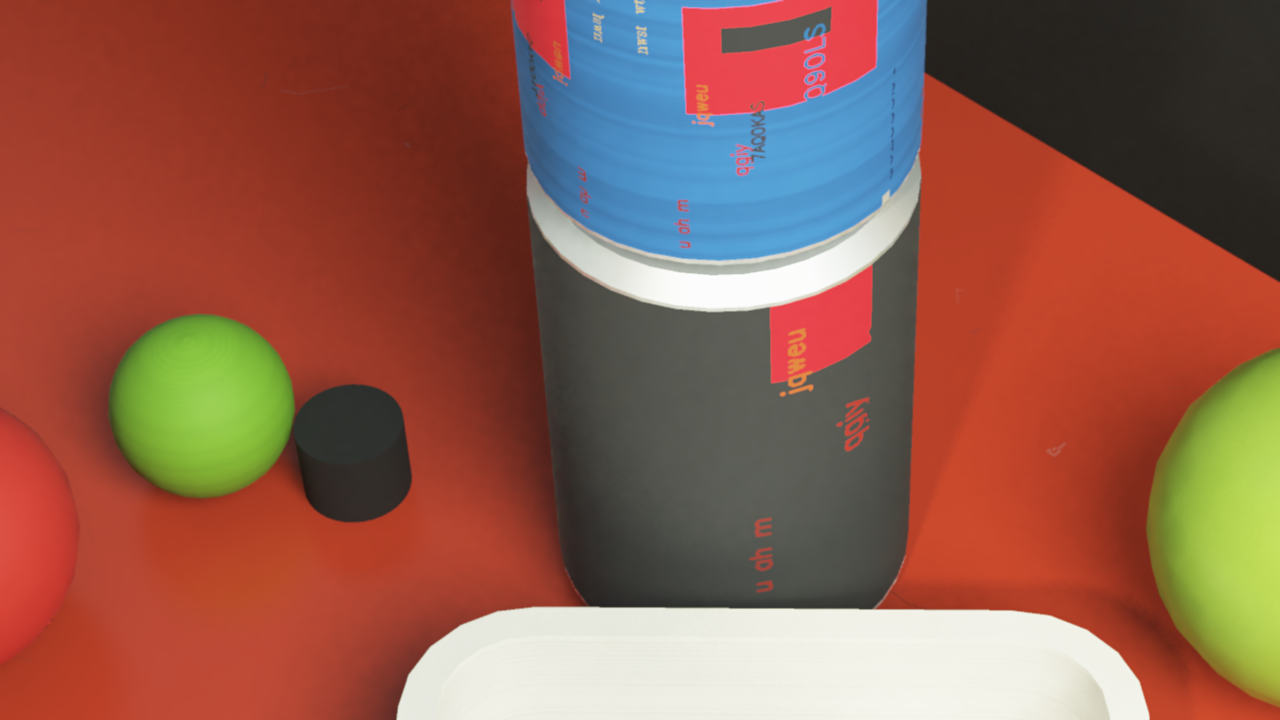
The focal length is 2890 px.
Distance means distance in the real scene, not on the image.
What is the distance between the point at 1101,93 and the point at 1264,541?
0.419 metres

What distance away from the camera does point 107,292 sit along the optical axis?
68.1 centimetres

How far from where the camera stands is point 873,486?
0.569 meters

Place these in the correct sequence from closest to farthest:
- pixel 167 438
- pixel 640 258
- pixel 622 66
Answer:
pixel 622 66 → pixel 640 258 → pixel 167 438

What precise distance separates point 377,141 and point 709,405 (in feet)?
0.675

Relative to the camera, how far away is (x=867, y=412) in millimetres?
552

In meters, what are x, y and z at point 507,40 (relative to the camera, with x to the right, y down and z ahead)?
(-0.034, -0.082, 0.741)

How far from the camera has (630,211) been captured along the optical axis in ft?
1.671

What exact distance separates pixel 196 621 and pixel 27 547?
0.160 feet

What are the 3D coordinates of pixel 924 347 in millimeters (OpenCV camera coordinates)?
(65, -3, 657)

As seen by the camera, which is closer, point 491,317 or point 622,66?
point 622,66

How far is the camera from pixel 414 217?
695 millimetres

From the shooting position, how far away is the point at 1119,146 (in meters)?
0.945

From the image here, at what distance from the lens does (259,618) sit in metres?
0.609

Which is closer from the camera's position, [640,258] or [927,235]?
[640,258]

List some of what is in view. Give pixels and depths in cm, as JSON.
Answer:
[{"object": "cap", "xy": [353, 453], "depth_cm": 61.5}]

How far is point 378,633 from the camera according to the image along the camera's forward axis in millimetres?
604
